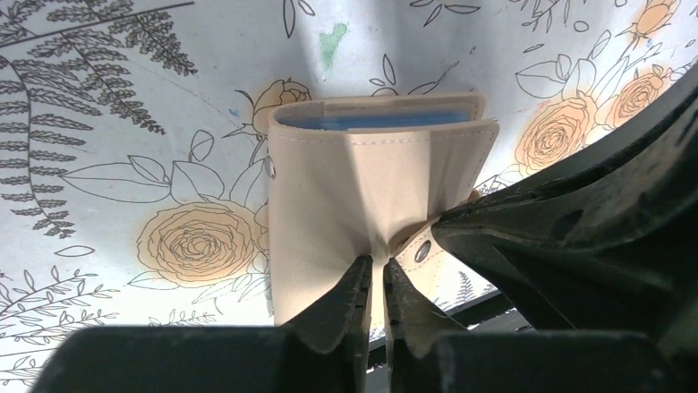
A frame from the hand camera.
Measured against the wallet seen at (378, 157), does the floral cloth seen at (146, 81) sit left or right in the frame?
left
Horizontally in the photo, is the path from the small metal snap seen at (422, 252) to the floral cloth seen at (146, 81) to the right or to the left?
left
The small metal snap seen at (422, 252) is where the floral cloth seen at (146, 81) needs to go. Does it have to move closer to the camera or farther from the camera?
farther
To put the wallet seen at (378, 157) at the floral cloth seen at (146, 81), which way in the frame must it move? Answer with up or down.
up
